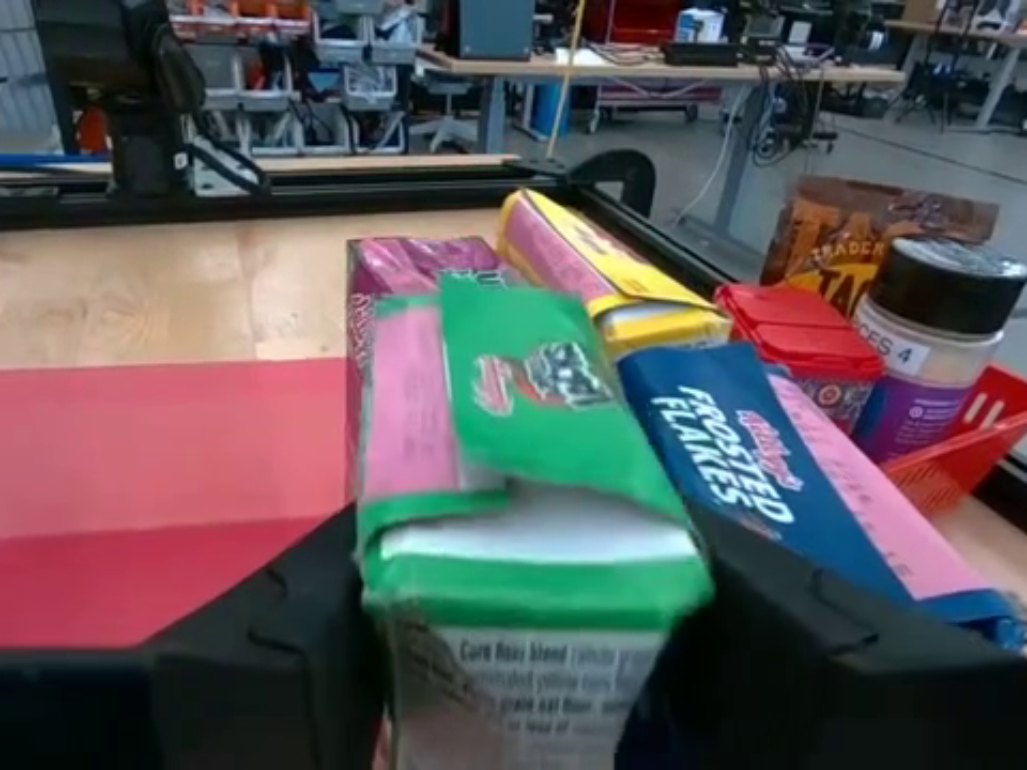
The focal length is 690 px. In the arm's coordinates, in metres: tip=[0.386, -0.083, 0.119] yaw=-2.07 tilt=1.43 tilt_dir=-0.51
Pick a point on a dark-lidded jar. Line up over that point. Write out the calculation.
Dark-lidded jar: at (942, 311)
Going straight down, the gripper lands at: (514, 505)
Gap right in the picture: about 0.163 m
Gap up in the picture: about 0.135 m
Picture right, in the arm's axes = (cos(yaw), sin(yaw)) = (cos(-2.07), sin(-2.07)) = (-0.479, -0.878)
Picture up, in the arm's axes = (-sin(yaw), cos(yaw)) = (0.878, -0.479)
Move = gap right * picture right + gap up * picture up = 0.163 * (-0.479, -0.878) + 0.135 * (0.878, -0.479) = (0.040, -0.208) m
Target = tip + move = (0.386, -0.083) + (0.040, -0.208) = (0.426, -0.291) m
Length of the move = sqrt(0.040^2 + (-0.208)^2) = 0.212 m
Lined up to begin with (within 0.02 m)? 0.212 >= 0.02, so no
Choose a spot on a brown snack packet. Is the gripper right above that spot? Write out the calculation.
Brown snack packet: at (861, 232)
Going straight down, the gripper lands at: (514, 505)
Gap right in the picture: about 0.164 m
Gap up in the picture: about 0.196 m
Picture right, in the arm's axes = (cos(yaw), sin(yaw)) = (cos(-2.07), sin(-2.07)) = (-0.479, -0.878)
Picture up, in the arm's axes = (-sin(yaw), cos(yaw)) = (0.878, -0.479)
Move = gap right * picture right + gap up * picture up = 0.164 * (-0.479, -0.878) + 0.196 * (0.878, -0.479) = (0.094, -0.238) m
Target = tip + move = (0.386, -0.083) + (0.094, -0.238) = (0.480, -0.321) m
Length of the move = sqrt(0.094^2 + (-0.238)^2) = 0.256 m
Lined up (within 0.02 m)? 0.256 >= 0.02, so no
